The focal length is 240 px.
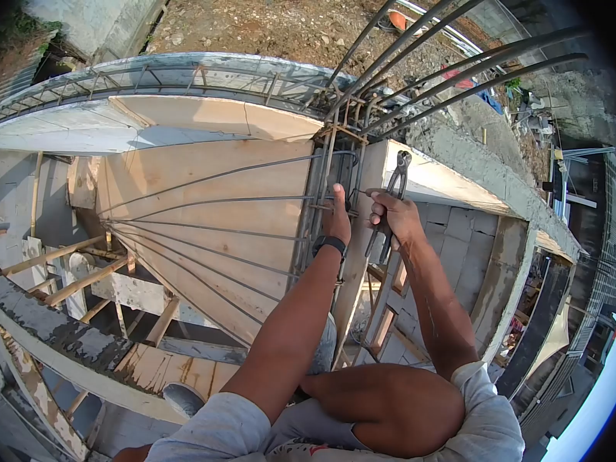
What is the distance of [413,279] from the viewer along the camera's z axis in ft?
1.229

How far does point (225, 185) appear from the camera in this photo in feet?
2.574

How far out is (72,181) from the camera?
1828 mm

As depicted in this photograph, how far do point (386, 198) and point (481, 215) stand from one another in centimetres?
89.8

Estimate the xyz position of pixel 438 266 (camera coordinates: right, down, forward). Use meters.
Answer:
(0.222, 0.059, 0.354)

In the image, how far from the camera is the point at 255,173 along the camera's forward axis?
71.5 centimetres

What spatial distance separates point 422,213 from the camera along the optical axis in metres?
1.429

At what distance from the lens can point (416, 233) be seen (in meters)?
0.369

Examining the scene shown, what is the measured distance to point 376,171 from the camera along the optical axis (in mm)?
504

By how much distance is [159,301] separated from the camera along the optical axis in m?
1.569

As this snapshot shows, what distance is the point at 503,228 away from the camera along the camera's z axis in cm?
79.9

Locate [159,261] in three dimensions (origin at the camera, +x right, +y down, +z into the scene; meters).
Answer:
(-0.761, 0.154, 1.039)

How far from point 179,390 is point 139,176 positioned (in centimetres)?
125.6

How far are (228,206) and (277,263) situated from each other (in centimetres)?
26.6

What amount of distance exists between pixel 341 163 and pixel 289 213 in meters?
0.199

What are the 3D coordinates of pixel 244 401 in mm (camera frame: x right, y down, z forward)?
(-68, 193, 208)
